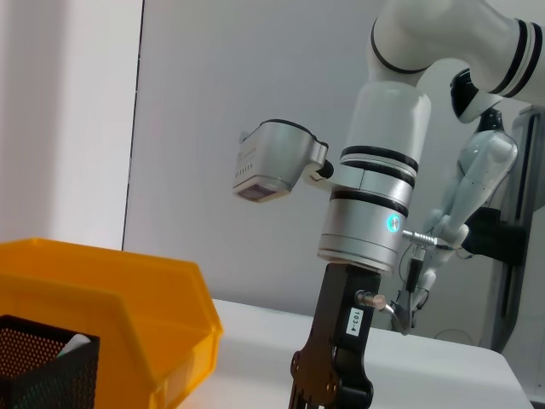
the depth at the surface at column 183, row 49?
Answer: Depth: 0.83 m.
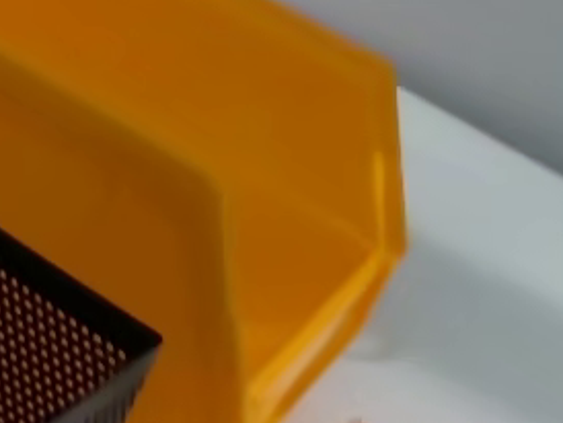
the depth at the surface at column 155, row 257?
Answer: Depth: 0.33 m.
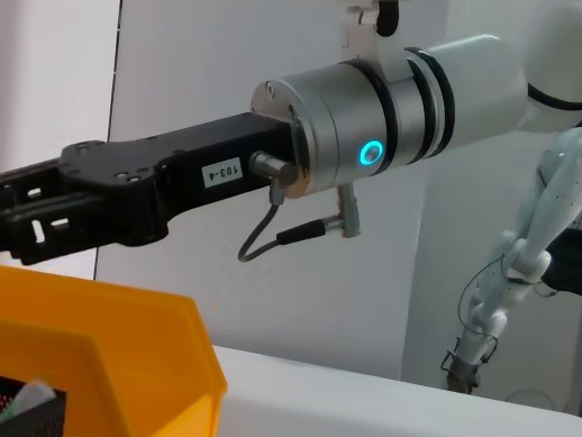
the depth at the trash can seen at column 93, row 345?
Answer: Depth: 0.36 m.
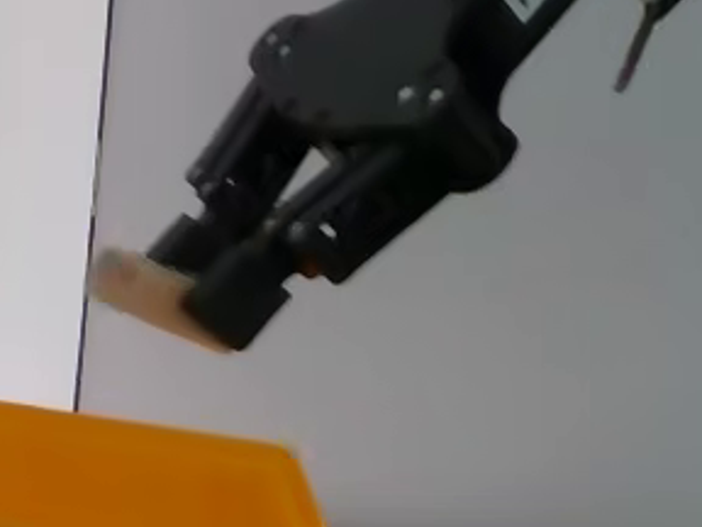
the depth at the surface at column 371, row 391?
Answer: Depth: 0.84 m.
